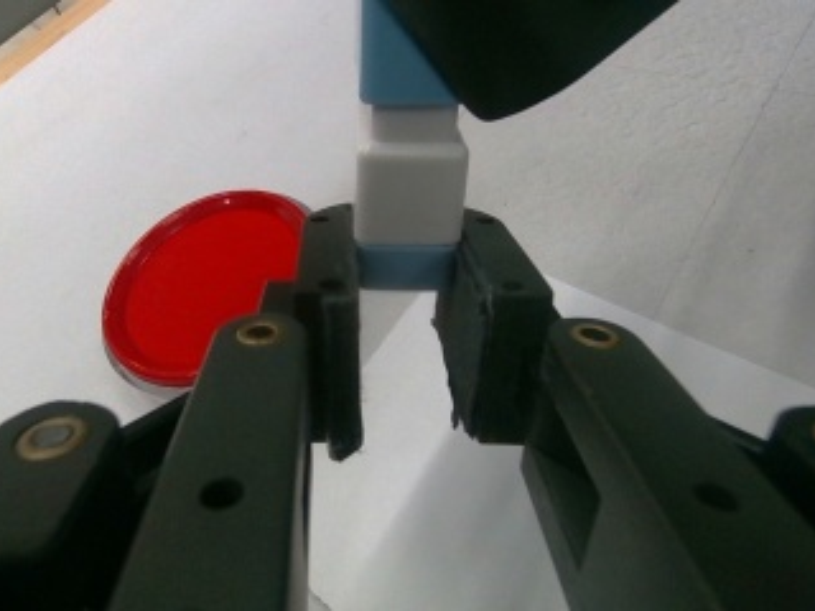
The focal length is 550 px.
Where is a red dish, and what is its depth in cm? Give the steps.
Position in the image: (197, 278)
Opposite edges: (114, 363), (280, 194)
Size in the image = sqrt((280 - 114)^2 + (363 - 194)^2) = 237 px
Physical size ≈ 7.7 cm
Depth = focal length * physical size / size in the image = 550 * 7.7 / 237 = 17.9 cm
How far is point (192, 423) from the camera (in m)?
0.062
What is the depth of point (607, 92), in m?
0.199
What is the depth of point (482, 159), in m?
0.197
